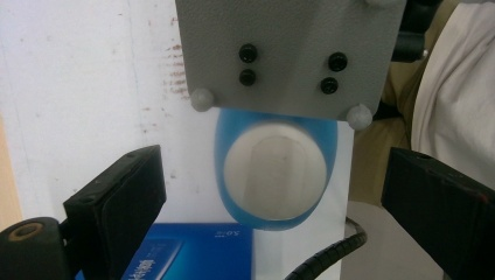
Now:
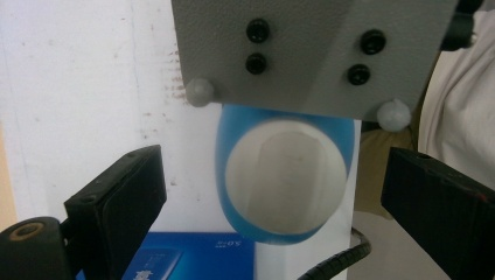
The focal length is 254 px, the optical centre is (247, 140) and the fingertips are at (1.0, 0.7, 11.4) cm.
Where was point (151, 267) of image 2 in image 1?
[153, 257]
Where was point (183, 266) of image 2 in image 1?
[184, 256]
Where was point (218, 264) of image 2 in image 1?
[218, 253]
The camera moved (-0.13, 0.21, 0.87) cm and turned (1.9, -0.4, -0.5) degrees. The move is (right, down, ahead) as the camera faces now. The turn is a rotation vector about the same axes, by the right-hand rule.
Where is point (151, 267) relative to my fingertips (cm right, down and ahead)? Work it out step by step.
Same point in image 1: (153, 257)
Lens distortion: small
With the camera's turn undone = (153, 257) rotated by (-1.9, 0.4, 0.5) degrees = (152, 266)
Shift in x = 152 - 151 = 1 px, too small to triangulate
Depth ≈ 30.1 cm
Right of the camera ≈ -11.5 cm
Down from the camera ≈ 15.2 cm
Offset = (right, down, depth) - fingertips = (-11.5, 15.2, 30.1) - (1.0, 0.7, 11.4) = (-12.5, 14.5, 18.7) cm
Between the fingers? no
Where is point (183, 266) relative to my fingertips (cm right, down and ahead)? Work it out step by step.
Same point in image 1: (184, 256)
Lens distortion: small
With the camera's turn undone = (184, 256) rotated by (-1.9, 0.4, 0.5) degrees = (184, 266)
Shift in x = 184 - 183 = 1 px, too small to triangulate
Depth ≈ 30.4 cm
Right of the camera = (x - centre x) * depth / focal length = (183 - 247) * 30.4 / 254 = -7.7 cm
Down from the camera = (y - centre y) * depth / focal length = (266 - 140) * 30.4 / 254 = 15.1 cm
Offset = (right, down, depth) - fingertips = (-7.7, 15.1, 30.4) - (1.0, 0.7, 11.4) = (-8.7, 14.4, 19.0) cm
Between the fingers? no
